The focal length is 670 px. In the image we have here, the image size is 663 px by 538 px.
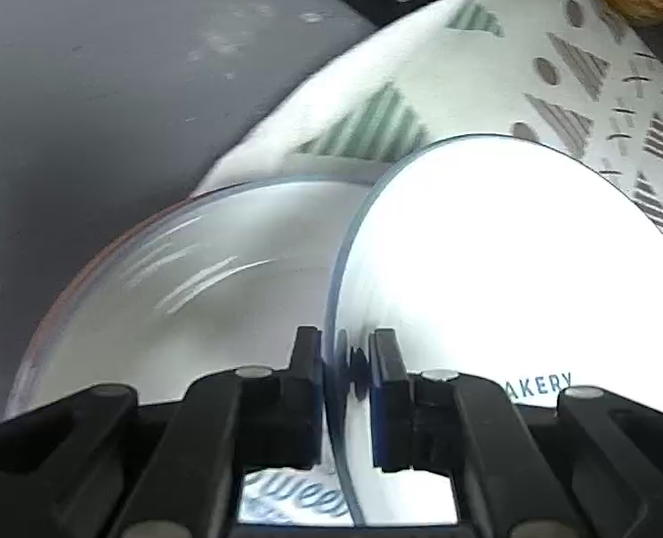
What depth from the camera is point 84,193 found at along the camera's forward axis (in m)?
0.217

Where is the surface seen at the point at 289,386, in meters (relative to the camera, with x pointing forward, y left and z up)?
(0.110, 0.007, -0.020)

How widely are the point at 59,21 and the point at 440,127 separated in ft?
0.540

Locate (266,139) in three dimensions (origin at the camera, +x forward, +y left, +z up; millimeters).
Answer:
(225, 23, 44)

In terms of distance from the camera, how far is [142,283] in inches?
7.13

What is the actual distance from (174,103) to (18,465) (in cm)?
17.8

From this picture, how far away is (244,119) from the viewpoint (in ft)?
0.808

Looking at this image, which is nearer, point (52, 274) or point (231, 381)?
point (231, 381)

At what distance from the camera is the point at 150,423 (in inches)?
3.73

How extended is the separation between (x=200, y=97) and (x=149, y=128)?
0.024 m

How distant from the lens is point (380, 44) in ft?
0.770

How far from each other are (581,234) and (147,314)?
0.134 metres

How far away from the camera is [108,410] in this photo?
0.090 metres

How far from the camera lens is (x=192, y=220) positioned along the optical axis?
189mm

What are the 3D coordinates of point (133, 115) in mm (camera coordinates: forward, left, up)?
(227, 72, 54)

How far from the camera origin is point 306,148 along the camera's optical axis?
249mm

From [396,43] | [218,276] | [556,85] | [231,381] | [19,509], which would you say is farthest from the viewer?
[556,85]

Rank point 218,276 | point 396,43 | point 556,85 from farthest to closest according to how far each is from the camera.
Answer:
point 556,85 → point 396,43 → point 218,276

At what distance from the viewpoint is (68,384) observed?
165mm

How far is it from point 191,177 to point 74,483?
17.5 cm

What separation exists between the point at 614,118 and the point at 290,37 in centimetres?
19.5

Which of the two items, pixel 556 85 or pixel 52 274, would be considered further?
pixel 556 85

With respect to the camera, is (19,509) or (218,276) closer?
(19,509)
